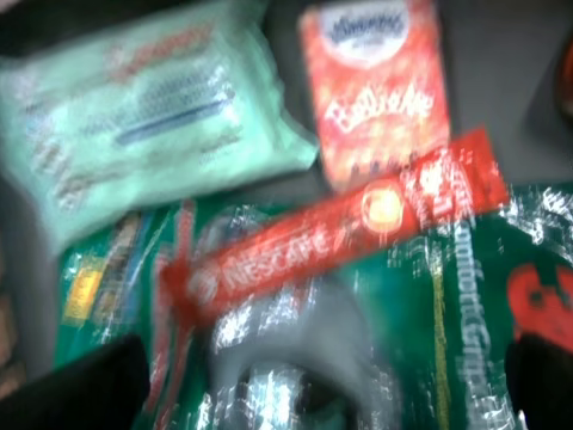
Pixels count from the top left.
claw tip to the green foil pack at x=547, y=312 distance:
9.8 centimetres
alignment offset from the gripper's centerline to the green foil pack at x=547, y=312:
8.3 centimetres right; 2.6 centimetres down
